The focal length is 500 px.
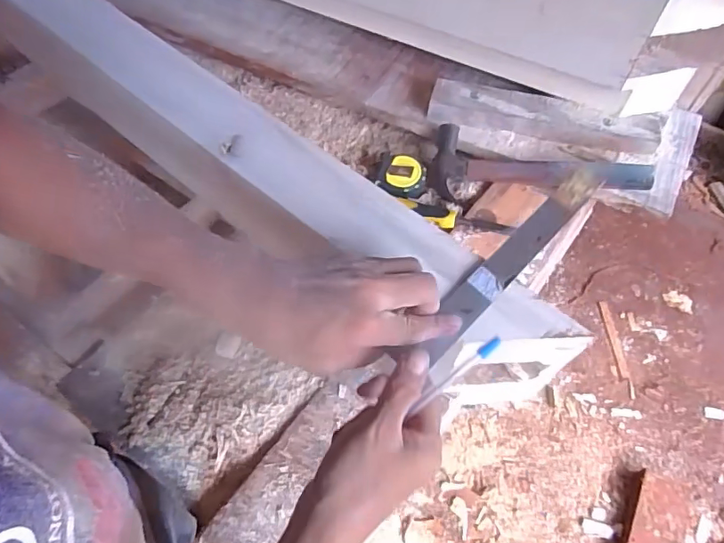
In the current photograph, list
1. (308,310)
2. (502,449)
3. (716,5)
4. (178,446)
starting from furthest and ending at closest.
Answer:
(502,449) → (716,5) → (178,446) → (308,310)

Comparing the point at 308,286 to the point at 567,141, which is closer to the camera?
the point at 308,286

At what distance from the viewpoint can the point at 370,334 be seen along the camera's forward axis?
32.5 centimetres

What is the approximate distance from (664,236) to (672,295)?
0.25 meters

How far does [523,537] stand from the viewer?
1191 millimetres

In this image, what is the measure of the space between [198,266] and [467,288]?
0.20 meters

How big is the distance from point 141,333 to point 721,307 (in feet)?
5.64

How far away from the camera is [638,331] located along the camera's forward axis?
1522 mm

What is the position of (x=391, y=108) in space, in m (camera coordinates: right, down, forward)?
(0.044, -0.246, 0.747)

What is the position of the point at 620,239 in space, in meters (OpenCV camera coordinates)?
(0.888, -0.112, 1.714)

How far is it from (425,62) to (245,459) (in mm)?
652

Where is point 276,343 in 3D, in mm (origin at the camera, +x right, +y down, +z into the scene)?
(-56, 47, 324)

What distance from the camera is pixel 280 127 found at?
0.48 meters

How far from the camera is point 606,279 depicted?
5.282 ft

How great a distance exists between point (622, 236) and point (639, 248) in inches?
2.77

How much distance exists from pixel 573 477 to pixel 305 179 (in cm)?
118.5

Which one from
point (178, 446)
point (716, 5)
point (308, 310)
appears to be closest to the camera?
point (308, 310)

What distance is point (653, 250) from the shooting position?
1.69 meters

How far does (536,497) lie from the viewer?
1.24 meters

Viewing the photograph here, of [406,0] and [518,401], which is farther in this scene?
[518,401]

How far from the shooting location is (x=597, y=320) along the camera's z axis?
1522mm

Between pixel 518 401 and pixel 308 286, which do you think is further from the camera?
pixel 518 401

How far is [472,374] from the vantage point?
1.548ft
